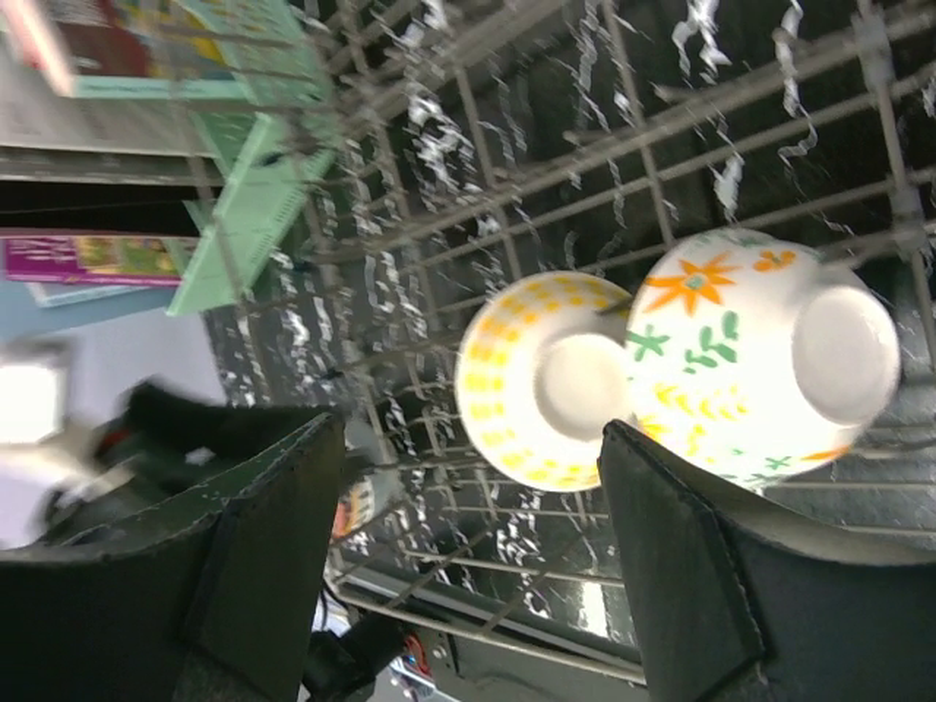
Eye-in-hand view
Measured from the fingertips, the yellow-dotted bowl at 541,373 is 12.8 centimeters away.
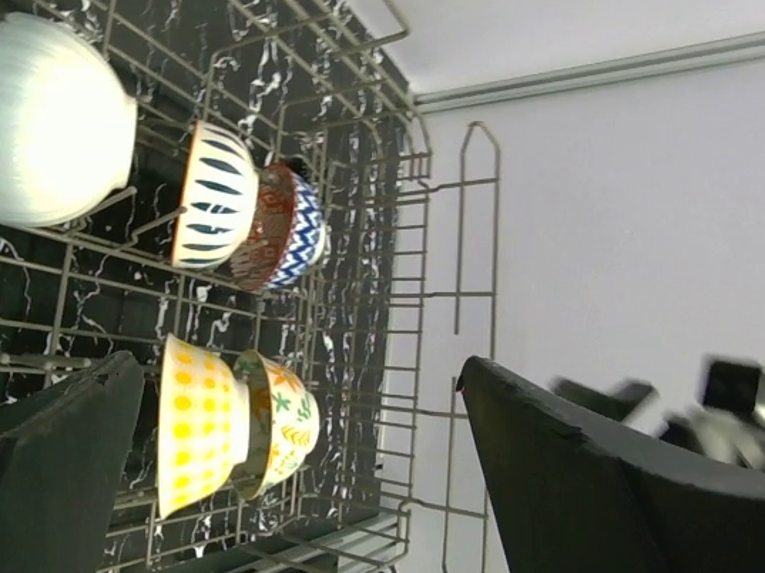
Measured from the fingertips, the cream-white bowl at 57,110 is 21.1 centimeters away.
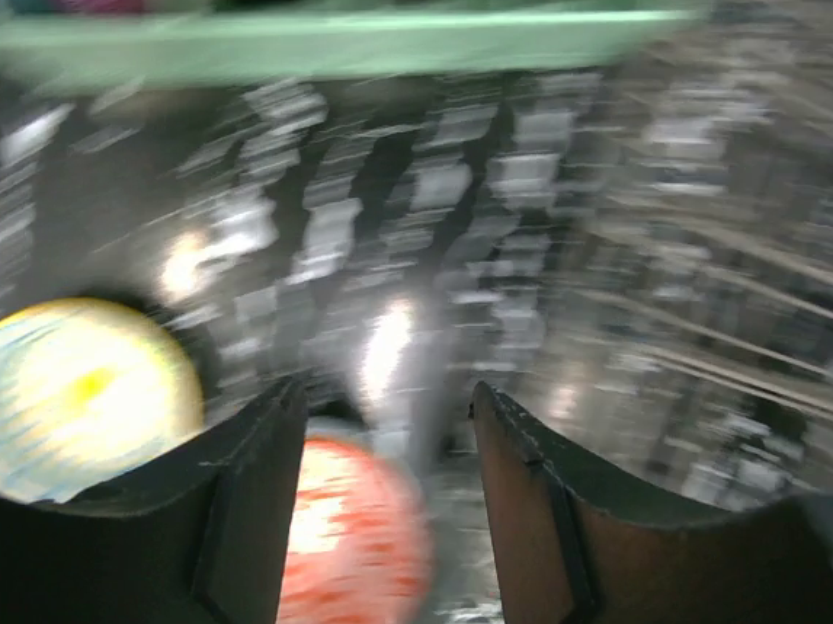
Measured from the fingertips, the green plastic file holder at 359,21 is 20.9 centimeters away.
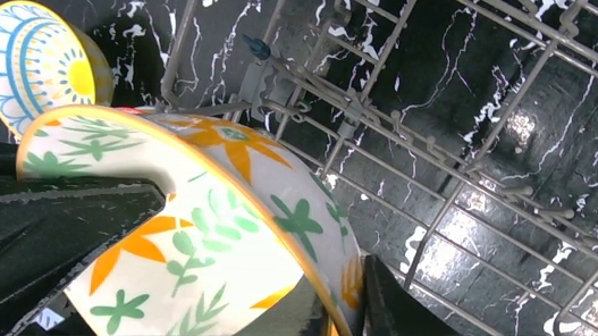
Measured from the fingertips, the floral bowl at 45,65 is 40.6 centimeters away.
